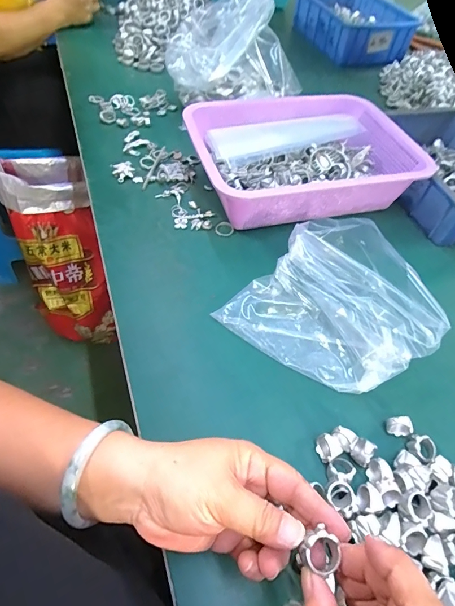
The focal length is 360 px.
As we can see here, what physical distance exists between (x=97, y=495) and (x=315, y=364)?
0.229m

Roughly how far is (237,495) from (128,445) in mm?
78

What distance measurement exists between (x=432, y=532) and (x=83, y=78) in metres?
0.862

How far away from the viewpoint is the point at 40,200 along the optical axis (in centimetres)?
87.3

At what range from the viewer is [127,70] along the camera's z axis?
30.43 inches

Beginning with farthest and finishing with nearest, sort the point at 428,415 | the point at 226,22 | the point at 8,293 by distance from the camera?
the point at 8,293
the point at 226,22
the point at 428,415

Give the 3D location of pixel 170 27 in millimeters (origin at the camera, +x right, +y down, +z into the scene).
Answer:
(-128, -616, 809)

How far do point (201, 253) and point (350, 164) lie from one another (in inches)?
10.08

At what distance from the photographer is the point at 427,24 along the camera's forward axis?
3.305 feet

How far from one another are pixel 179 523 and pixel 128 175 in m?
0.467

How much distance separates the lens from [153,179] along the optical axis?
533 mm

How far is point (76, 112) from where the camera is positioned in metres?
0.661

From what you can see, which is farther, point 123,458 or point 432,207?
point 432,207

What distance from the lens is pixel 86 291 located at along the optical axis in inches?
40.85

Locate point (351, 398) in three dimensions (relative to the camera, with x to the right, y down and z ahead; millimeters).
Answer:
(119, 92, 349)

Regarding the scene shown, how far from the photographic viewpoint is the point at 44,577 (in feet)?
0.558

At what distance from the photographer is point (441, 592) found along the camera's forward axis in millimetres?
249

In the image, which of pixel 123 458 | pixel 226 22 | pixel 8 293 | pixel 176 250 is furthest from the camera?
pixel 8 293

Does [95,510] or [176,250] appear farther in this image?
[176,250]

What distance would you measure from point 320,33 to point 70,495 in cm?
108.8

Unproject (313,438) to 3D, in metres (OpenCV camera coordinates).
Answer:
(0.077, 0.122, 0.325)

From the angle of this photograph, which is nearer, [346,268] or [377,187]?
[346,268]

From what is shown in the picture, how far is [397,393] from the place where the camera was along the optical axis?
36.1cm
